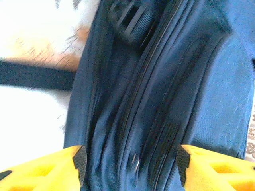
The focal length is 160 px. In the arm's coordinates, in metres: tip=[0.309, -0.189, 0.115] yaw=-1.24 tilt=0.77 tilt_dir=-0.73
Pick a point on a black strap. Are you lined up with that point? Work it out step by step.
Black strap: pixel (36, 75)
Going straight down, the gripper lands at: (87, 128)
Error right in the image ~ -0.032 m
Error up in the image ~ 0.049 m
Image right, in the arm's axes = (cos(yaw), sin(yaw)) = (cos(-1.24), sin(-1.24)) = (0.325, -0.946)
Image up, in the arm's axes = (-sin(yaw), cos(yaw)) = (0.946, 0.325)
Move = error right * image right + error up * image up = -0.032 * (0.325, -0.946) + 0.049 * (0.946, 0.325) = (0.036, 0.046) m
New position = tip + move = (0.309, -0.189) + (0.036, 0.046) = (0.345, -0.143) m
Length of the move = sqrt(0.036**2 + 0.046**2) = 0.058 m
Lined up (within 0.02 m)? 0.058 >= 0.02, so no
